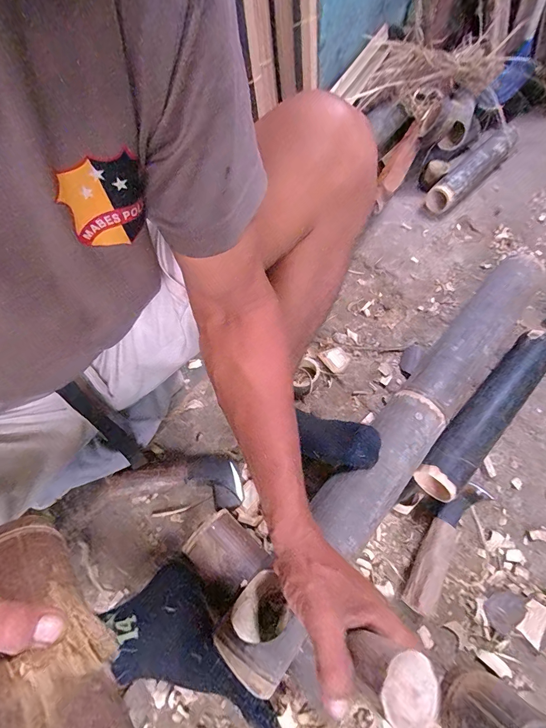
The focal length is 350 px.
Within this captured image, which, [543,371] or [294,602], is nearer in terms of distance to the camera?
[294,602]

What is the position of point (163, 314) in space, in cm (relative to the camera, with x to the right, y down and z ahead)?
(-12.6, -5.7, 40.0)

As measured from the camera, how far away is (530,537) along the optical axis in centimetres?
53.4

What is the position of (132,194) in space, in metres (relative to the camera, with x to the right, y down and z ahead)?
(-0.085, -0.102, 0.210)

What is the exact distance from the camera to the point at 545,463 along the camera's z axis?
1.934 ft

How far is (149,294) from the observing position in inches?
12.64

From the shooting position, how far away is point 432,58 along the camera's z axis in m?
0.819

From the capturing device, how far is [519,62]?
0.909 m

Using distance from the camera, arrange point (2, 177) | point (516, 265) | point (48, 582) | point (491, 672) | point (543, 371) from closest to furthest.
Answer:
point (2, 177), point (48, 582), point (491, 672), point (543, 371), point (516, 265)

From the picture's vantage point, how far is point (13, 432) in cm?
37.7

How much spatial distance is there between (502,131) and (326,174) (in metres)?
1.007

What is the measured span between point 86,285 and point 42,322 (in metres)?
0.041

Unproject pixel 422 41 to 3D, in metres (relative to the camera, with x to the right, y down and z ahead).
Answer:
(0.348, -0.751, 0.812)

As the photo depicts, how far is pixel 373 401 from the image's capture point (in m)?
0.642

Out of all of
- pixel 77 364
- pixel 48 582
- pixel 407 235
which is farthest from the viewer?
pixel 407 235

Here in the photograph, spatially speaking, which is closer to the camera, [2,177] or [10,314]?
[2,177]

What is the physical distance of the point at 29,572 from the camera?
10.61 inches

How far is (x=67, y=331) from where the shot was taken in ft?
0.903

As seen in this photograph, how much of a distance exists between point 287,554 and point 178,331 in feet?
0.860

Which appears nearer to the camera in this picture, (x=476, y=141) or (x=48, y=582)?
(x=48, y=582)

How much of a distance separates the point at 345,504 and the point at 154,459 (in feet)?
1.045

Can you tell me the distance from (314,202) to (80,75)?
0.249 m

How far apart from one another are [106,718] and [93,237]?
280 mm
